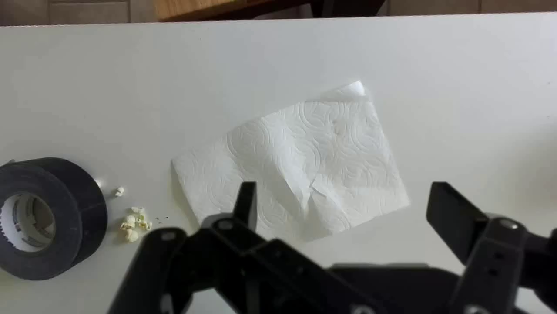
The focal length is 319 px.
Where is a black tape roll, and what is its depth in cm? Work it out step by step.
Position in the image: (82, 210)
Opposite edges: (54, 157), (54, 277)
Size in the image = 277 − 157 = 120 px
Real size ≈ 15.4 cm
Distance from the camera = focal length × real size ÷ size in the image = 319 × 15.4 ÷ 120 = 40.9 cm
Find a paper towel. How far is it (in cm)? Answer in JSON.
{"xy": [339, 148], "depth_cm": 42.6}
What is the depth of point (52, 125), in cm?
45.2
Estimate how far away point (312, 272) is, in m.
0.09
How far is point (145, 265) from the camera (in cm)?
9.4
